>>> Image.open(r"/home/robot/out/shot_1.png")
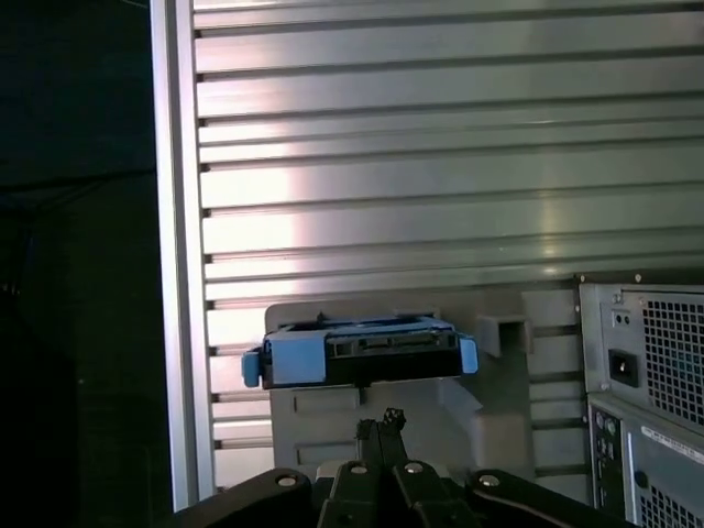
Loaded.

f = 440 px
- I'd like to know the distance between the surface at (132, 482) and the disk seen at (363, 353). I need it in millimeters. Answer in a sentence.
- The surface at (132, 482) and the disk seen at (363, 353) sit about 1235 mm from each other.
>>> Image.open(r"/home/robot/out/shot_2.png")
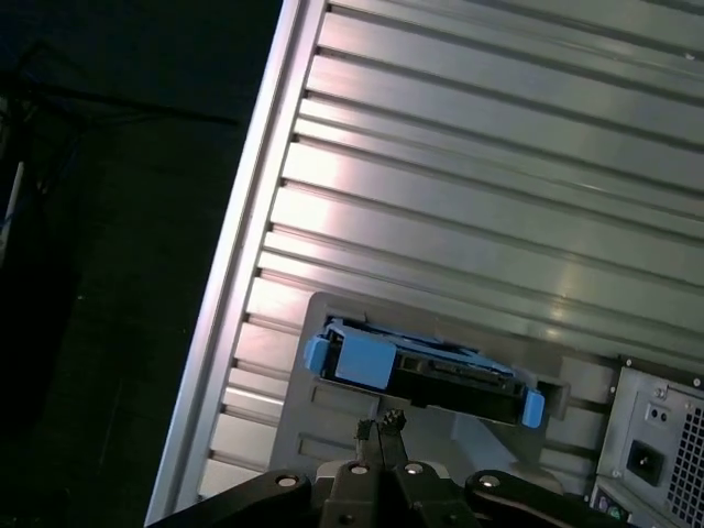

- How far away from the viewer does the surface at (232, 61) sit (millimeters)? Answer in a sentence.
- The range from the camera to the surface at (232, 61) is 1207 mm.
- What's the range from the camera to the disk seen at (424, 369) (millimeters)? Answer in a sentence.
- From where the picture was taken, the disk seen at (424, 369) is about 216 mm away.
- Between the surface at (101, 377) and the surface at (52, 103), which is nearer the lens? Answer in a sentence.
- Between the surface at (52, 103) and the surface at (101, 377), the one that comes first in depth is the surface at (52, 103).
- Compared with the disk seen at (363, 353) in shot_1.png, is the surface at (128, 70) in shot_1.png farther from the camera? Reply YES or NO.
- YES
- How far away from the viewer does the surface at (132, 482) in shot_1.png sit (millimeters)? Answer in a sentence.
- The distance between the camera and the surface at (132, 482) in shot_1.png comes out to 1163 mm.
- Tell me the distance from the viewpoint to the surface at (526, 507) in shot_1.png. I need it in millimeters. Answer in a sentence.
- The distance between the lens and the surface at (526, 507) in shot_1.png is 98 mm.
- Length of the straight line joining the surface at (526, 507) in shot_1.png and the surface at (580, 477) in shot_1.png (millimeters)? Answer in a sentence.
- The distance separating the surface at (526, 507) in shot_1.png and the surface at (580, 477) in shot_1.png is roughly 335 mm.
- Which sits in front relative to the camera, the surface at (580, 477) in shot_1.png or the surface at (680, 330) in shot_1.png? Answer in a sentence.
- Measured from the camera, the closer of the surface at (580, 477) in shot_1.png and the surface at (680, 330) in shot_1.png is the surface at (680, 330) in shot_1.png.
